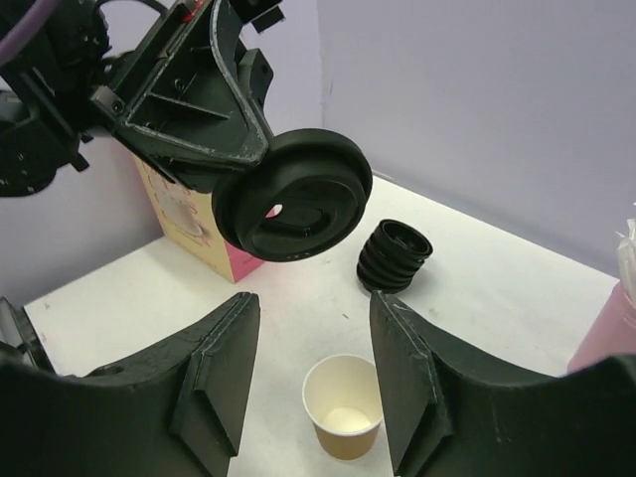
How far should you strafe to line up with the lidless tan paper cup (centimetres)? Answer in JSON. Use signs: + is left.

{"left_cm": -3.2}

